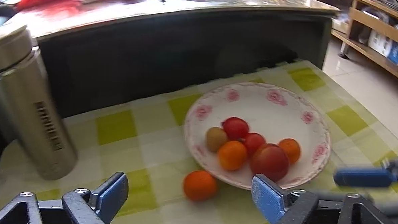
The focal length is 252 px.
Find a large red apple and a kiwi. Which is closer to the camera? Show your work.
Large red apple: pixel (270, 162), depth ~ 24.8 cm
Kiwi: pixel (215, 139), depth ~ 29.2 cm
Comparison: 24.8 < 29.2
Closer: large red apple
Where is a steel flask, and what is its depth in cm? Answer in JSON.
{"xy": [24, 108], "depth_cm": 21.1}
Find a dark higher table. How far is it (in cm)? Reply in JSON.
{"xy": [192, 7], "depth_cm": 32.4}
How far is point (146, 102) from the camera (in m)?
0.388
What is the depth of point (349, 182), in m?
0.166
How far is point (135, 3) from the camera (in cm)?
37.3
